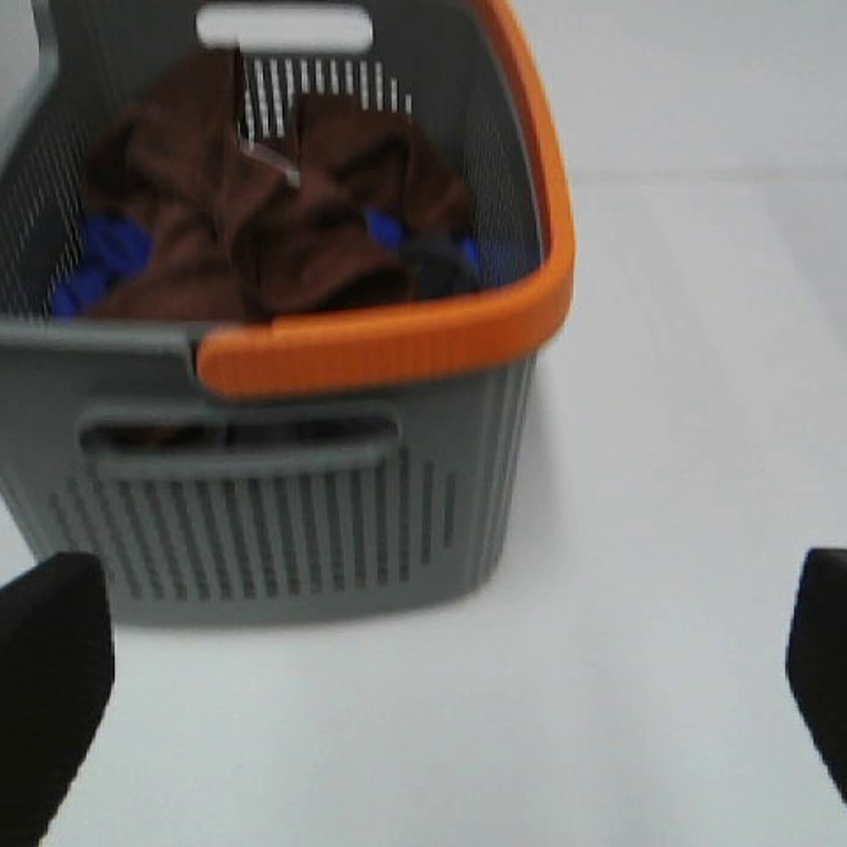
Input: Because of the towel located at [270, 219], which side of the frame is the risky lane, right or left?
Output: left
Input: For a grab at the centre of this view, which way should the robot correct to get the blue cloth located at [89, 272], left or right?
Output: left
